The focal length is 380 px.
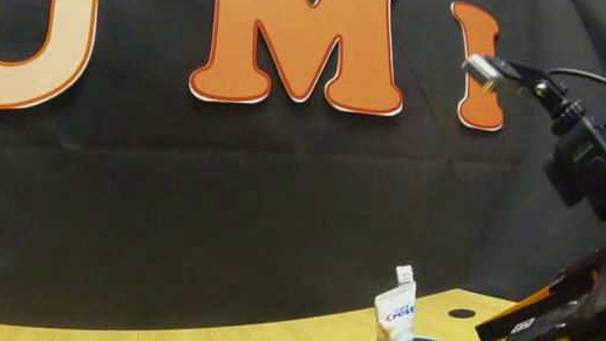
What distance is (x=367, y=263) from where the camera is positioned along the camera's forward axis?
2.252ft

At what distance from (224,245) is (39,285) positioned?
307mm

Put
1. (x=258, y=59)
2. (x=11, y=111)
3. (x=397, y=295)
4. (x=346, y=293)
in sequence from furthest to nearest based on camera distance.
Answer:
(x=346, y=293) → (x=258, y=59) → (x=11, y=111) → (x=397, y=295)

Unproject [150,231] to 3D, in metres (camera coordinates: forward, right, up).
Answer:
(0.515, -0.223, -0.103)

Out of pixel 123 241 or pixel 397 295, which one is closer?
pixel 397 295

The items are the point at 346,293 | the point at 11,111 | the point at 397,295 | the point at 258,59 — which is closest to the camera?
the point at 397,295

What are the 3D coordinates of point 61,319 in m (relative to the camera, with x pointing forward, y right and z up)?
(0.462, -0.369, -0.274)

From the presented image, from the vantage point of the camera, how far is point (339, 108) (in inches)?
24.48

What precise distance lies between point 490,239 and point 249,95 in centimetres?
69.0

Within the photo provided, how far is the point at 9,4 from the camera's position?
396 millimetres

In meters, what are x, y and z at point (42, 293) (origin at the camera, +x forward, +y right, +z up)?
(0.446, -0.390, -0.219)

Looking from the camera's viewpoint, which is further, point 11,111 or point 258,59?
point 258,59

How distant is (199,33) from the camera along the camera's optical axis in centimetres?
51.4

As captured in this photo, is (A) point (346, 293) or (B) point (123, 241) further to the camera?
(A) point (346, 293)

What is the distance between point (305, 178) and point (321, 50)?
0.24 metres

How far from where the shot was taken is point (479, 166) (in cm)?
79.4

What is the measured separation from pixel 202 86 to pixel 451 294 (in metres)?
0.73

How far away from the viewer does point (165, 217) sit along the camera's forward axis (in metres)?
0.52

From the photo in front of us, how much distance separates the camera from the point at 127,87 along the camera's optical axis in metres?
0.48

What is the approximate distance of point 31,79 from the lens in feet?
1.35

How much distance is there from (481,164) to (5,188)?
91.9 centimetres

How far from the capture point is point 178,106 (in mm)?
513

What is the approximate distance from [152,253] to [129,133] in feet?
0.69
